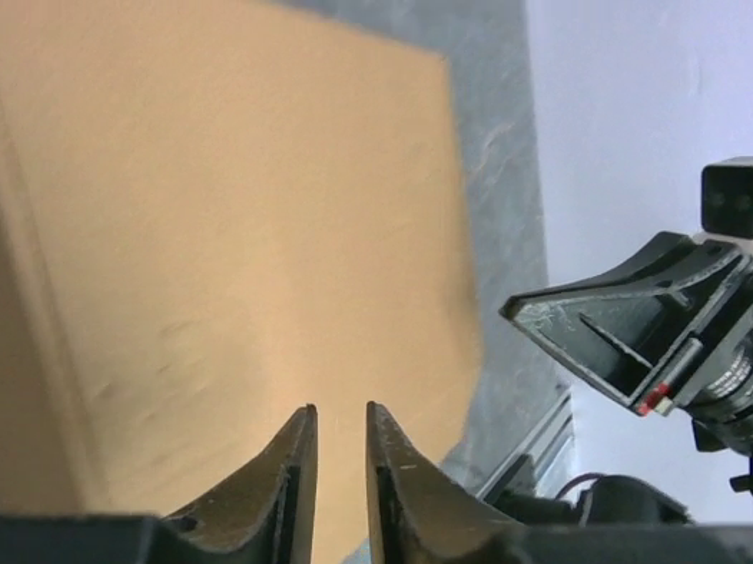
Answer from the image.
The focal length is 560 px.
Say how far the tool tip is from the box located at 183,211. Give it in centimetres. Format: JSON
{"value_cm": 8}
